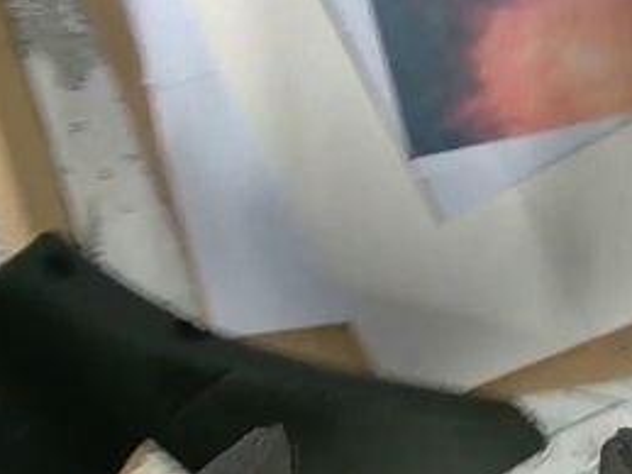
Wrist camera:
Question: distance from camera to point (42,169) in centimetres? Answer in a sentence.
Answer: It's about 32.3 centimeters away.

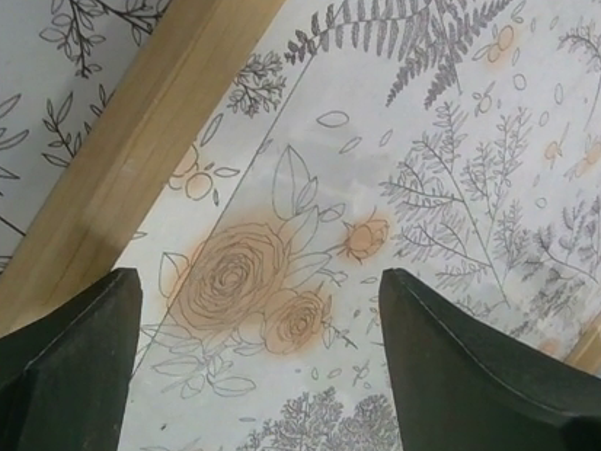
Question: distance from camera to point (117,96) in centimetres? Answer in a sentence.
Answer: It's about 13.7 centimeters away.

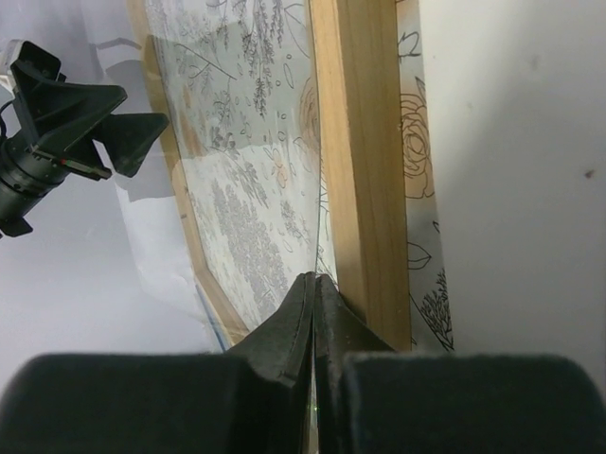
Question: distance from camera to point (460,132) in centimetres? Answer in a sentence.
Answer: It's about 8.1 centimeters away.

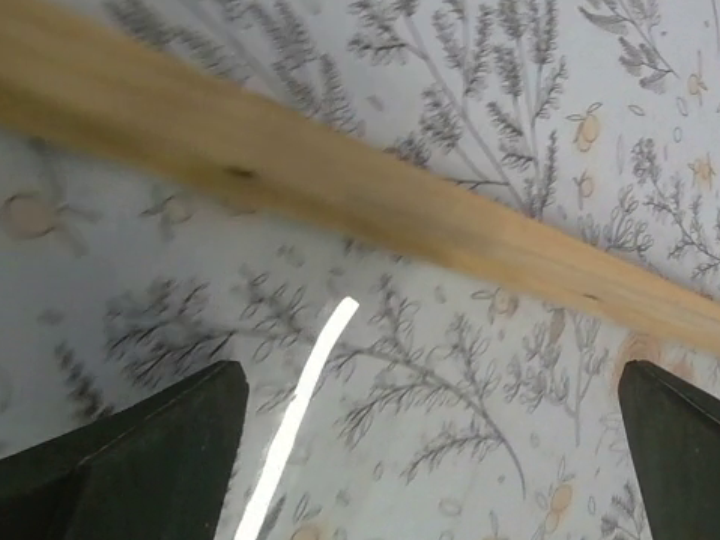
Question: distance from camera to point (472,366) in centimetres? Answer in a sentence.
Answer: It's about 20.3 centimeters away.

